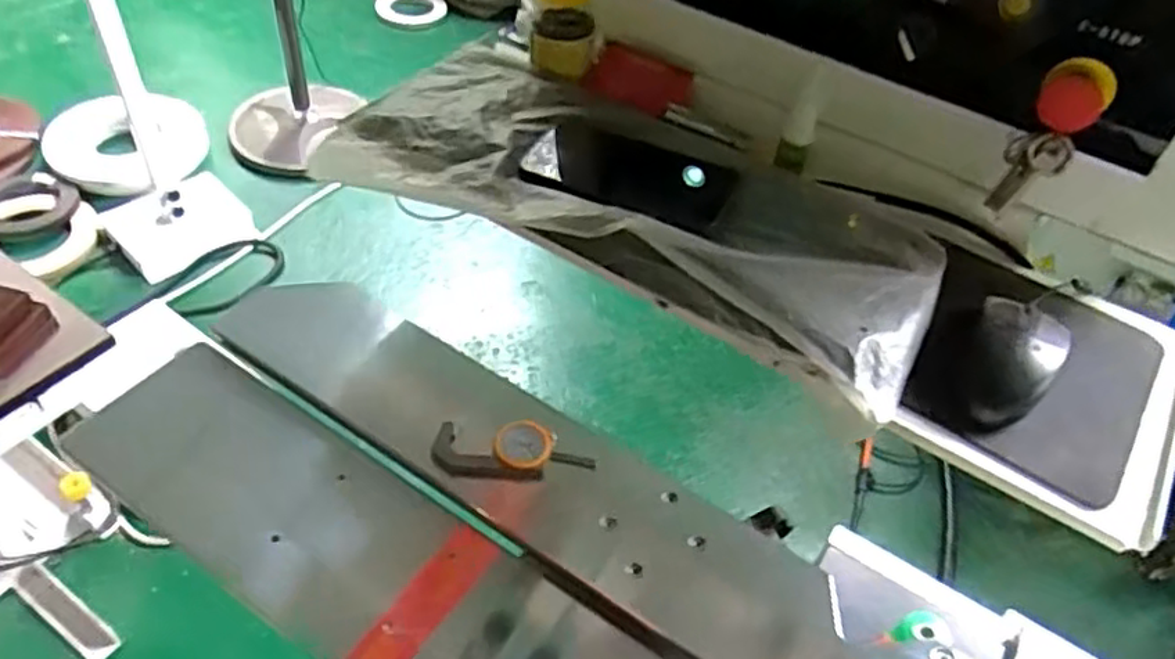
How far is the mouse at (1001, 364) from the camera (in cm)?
55.2
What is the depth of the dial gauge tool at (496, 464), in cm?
63.3
